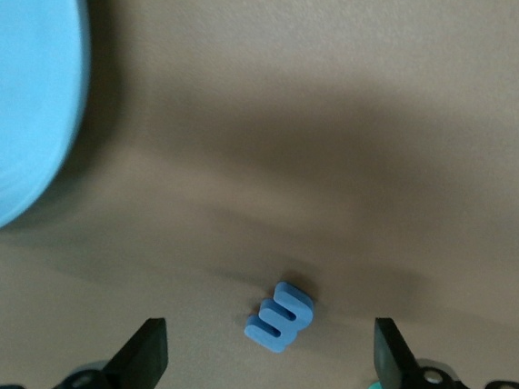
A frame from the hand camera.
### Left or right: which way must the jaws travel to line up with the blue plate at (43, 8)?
Left.

